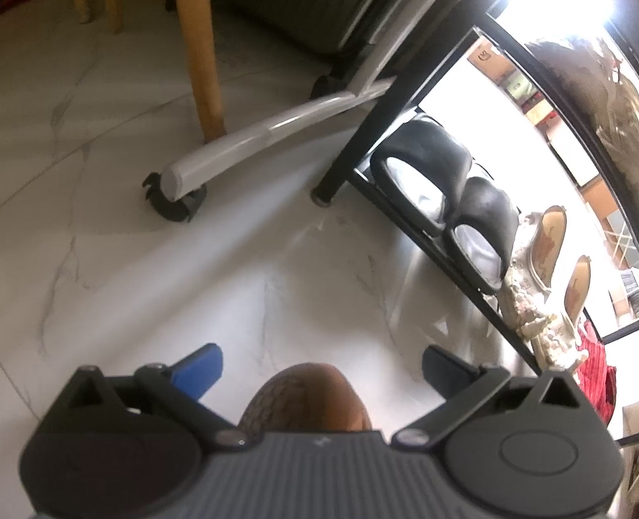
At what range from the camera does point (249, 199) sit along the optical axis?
1.163 feet

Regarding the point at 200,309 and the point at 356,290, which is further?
the point at 356,290

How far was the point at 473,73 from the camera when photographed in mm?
1860

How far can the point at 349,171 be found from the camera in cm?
35.5

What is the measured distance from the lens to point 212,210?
32.6 centimetres

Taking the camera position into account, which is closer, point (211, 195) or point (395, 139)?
point (211, 195)

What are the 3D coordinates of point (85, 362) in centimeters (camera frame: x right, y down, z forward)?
(-20.7, 8.7, 20.3)

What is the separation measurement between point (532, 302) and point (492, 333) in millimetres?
90

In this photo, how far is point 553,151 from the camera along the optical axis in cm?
209.5

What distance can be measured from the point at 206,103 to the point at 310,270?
0.753 ft

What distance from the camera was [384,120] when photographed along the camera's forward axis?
290mm

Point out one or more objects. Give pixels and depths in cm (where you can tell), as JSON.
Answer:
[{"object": "rack", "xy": [406, 224], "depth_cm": 36.0}, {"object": "brown slipper", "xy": [306, 398]}]

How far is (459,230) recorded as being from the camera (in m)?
0.384

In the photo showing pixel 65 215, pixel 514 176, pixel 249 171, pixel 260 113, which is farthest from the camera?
pixel 514 176

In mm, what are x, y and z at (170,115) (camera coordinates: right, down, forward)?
(-207, -203, 362)

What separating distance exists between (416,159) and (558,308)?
0.326 metres

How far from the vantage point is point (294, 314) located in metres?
0.313

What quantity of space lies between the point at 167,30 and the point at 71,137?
376 millimetres
